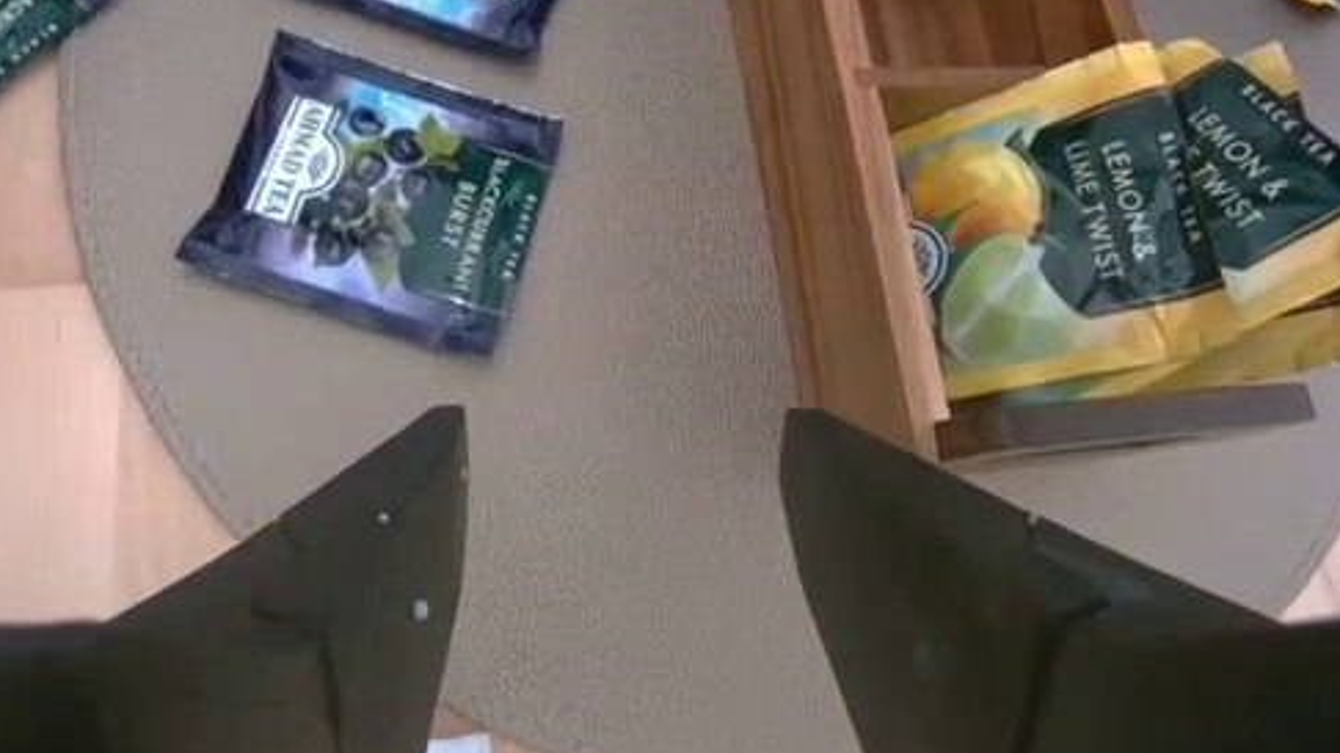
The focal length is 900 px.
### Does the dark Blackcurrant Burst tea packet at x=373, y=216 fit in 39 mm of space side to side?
No.

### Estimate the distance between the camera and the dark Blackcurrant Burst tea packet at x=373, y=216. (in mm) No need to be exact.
214

